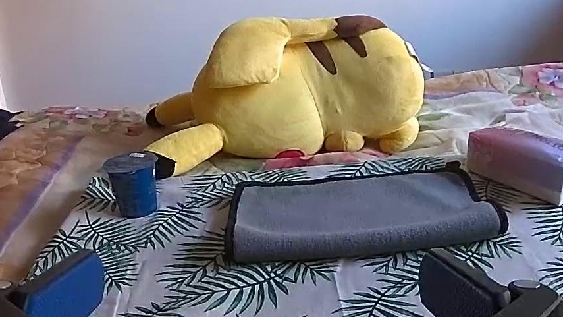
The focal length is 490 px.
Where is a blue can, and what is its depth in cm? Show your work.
Pixel: (130, 172)
Endpoints: (128, 153), (141, 217)
Apparent size = sqrt((141 - 128)^2 + (217 - 153)^2) = 65 px
Actual size ≈ 8.0 cm
Depth = focal length * actual size / apparent size = 490 * 8.0 / 65 = 60.3 cm
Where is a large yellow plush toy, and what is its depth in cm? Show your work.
Pixel: (276, 86)
Endpoints: (277, 18), (290, 149)
Apparent size = sqrt((290 - 277)^2 + (149 - 18)^2) = 132 px
Actual size ≈ 21.1 cm
Depth = focal length * actual size / apparent size = 490 * 21.1 / 132 = 78.3 cm
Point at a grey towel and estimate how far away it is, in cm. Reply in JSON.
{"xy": [331, 217], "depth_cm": 52.7}
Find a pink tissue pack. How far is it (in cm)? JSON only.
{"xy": [550, 170], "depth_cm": 51.0}
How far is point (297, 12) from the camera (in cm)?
172.7
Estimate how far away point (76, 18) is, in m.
1.739
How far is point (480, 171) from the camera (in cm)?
60.6
